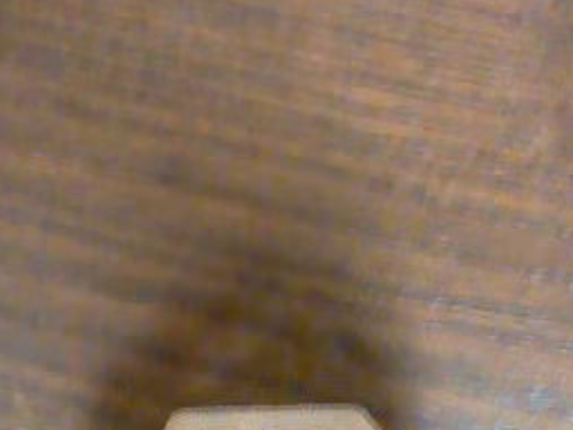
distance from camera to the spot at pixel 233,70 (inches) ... 4.4
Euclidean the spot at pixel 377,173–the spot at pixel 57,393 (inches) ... 2.3
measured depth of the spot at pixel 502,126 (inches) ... 4.5
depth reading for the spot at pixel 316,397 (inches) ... 4.3
